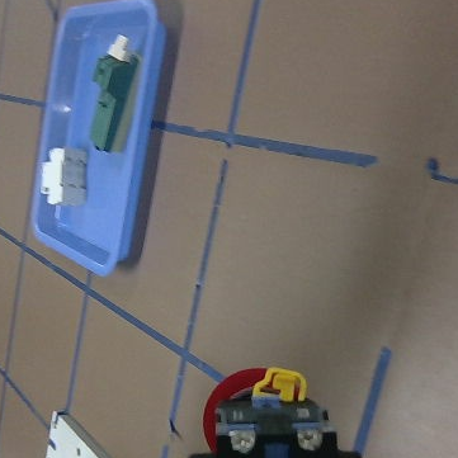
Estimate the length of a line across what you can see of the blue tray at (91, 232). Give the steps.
Actual span ≈ 33.3 cm
Edge pixels: (74, 260), (116, 1)
Span in pixels = √((116 − 74)² + (260 − 1)²) = 262 px
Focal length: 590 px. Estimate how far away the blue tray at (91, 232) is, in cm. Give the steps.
Depth = focal length × actual span / span in pixels = 590 × 33.3 / 262 = 75.0 cm
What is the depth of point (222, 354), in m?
0.604
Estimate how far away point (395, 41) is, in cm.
45.6
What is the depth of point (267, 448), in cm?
14.3
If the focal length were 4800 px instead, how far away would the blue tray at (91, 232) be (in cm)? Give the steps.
Depth = focal length × actual span / span in pixels = 4800 × 33.3 / 262 = 610.1 cm
